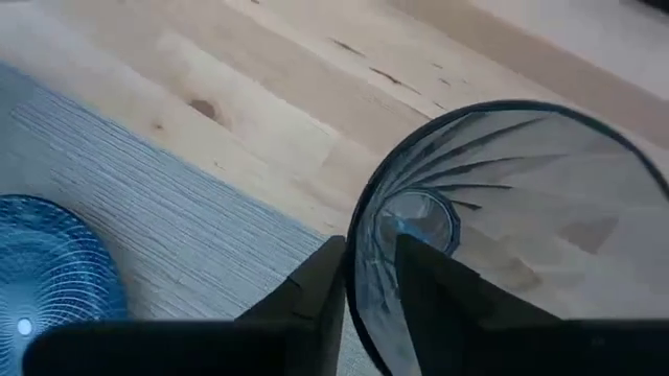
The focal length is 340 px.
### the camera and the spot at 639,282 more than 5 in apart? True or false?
true

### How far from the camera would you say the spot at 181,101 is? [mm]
about 275 mm

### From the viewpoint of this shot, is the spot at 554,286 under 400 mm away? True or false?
true

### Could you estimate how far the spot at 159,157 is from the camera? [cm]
about 27.5 cm

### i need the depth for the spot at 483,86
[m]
about 0.242 m

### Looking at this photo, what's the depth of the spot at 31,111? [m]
about 0.295 m

